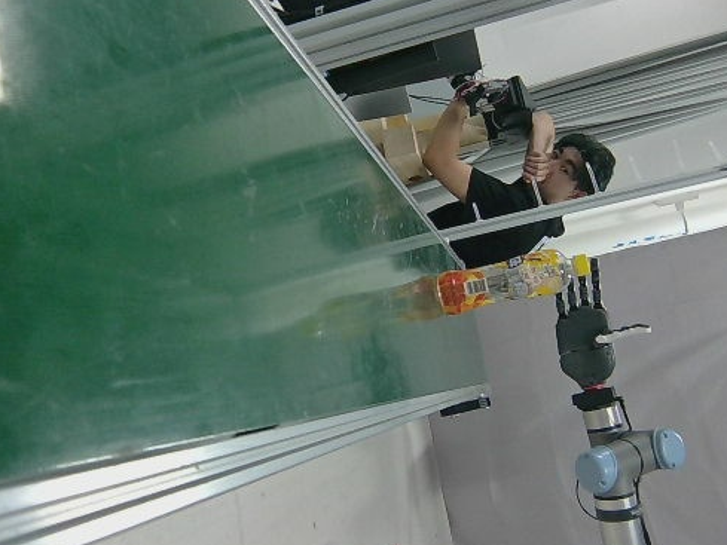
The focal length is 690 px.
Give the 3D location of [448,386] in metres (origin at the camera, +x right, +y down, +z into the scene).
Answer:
(0.111, 0.150, 0.899)

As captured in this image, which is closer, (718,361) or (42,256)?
(42,256)

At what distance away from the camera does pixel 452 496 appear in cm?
173.3

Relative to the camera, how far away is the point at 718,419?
1594 mm

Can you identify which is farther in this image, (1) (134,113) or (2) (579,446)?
(2) (579,446)

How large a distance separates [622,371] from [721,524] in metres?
0.405

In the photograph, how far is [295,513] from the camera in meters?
0.823

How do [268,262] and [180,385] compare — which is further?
[268,262]

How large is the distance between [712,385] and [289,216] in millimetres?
1536

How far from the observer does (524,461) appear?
5.542 ft

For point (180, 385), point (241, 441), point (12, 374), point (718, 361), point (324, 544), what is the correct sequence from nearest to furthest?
point (12, 374) < point (180, 385) < point (241, 441) < point (324, 544) < point (718, 361)

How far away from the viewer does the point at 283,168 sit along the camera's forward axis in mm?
385

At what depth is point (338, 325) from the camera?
16.98 inches

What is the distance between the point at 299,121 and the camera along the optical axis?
1.445ft

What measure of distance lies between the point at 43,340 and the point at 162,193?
0.084m

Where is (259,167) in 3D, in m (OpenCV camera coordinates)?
(-0.052, -0.053, 0.346)

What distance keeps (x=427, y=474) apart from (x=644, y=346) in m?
0.615

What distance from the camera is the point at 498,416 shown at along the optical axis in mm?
1718

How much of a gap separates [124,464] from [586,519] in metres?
1.652

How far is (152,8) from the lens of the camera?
26.5 cm

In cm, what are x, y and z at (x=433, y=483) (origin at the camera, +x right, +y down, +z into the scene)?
(16.9, 50.8, 165.9)

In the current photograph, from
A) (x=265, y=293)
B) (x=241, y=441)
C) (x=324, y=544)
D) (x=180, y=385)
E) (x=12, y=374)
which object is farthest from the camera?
(x=324, y=544)

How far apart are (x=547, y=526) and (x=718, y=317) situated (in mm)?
653
